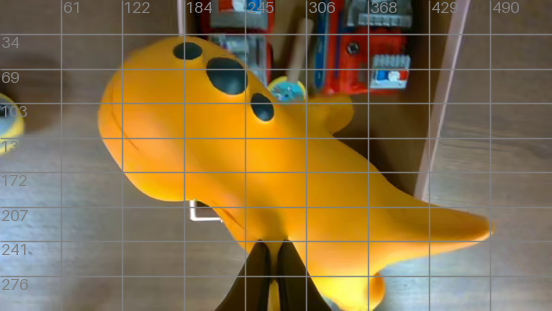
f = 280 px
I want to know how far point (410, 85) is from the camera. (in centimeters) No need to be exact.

~24 centimeters.

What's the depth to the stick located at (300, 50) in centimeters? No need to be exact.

~26 centimeters.

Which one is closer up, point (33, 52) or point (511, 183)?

Point (33, 52).

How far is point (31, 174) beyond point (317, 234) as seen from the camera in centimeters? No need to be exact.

~17 centimeters.

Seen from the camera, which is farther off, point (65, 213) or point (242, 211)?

Point (65, 213).

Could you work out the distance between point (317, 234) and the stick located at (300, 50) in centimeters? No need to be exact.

~20 centimeters.

